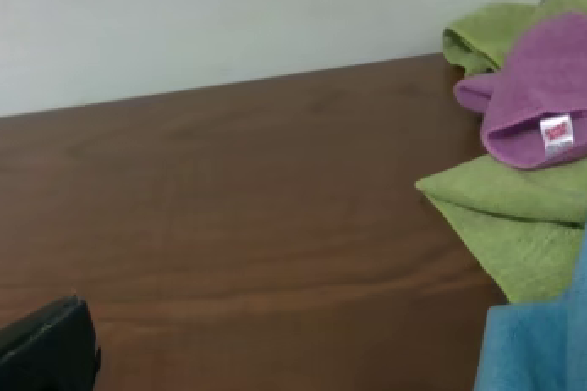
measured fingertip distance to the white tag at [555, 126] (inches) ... 12
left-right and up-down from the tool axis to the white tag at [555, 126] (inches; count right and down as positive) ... (5, 3)
